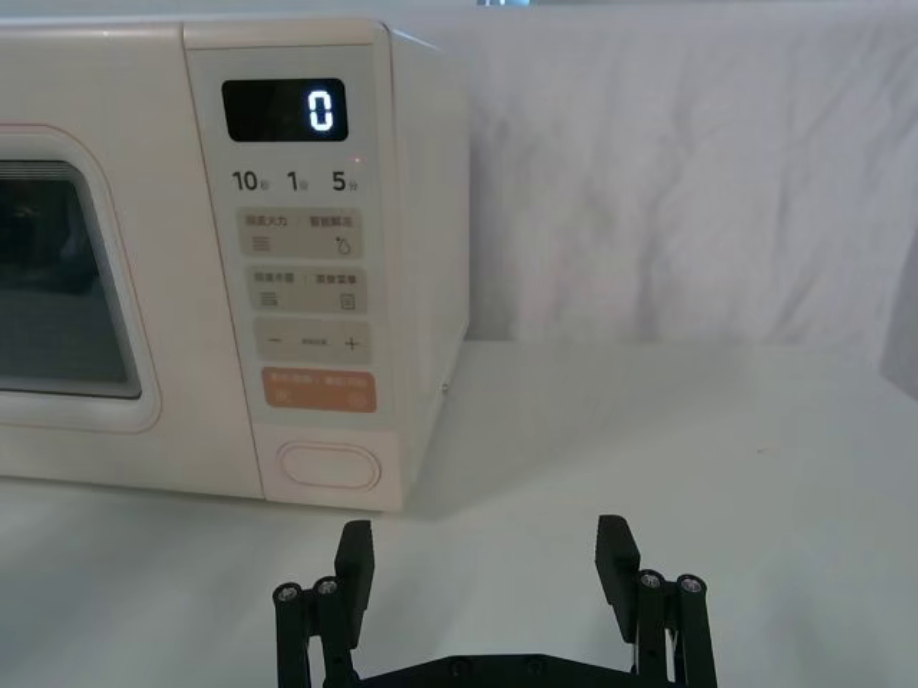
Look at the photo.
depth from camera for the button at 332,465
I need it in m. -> About 0.300 m
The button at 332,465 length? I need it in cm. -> About 5.6 cm
